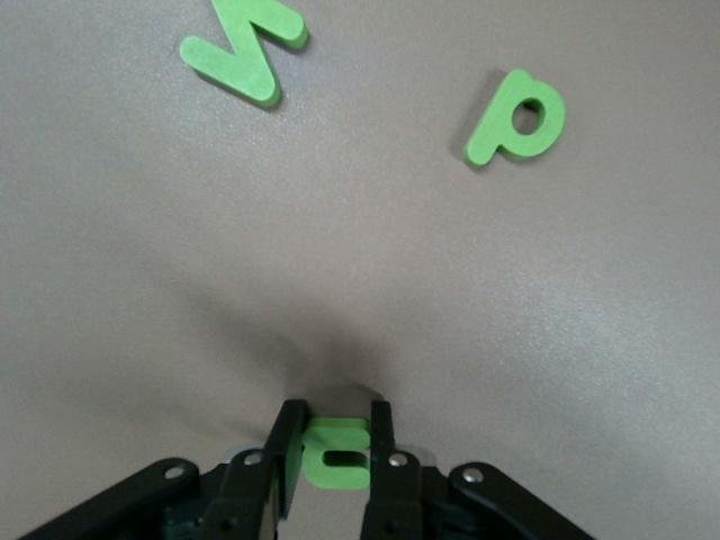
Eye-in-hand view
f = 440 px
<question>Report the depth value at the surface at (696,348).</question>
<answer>16.1 cm.</answer>
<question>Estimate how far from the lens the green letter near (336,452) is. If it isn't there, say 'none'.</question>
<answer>I'd estimate 15.8 cm.</answer>
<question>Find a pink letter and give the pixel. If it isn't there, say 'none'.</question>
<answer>none</answer>
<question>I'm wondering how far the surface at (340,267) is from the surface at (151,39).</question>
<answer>Straight line: 9.6 cm.</answer>
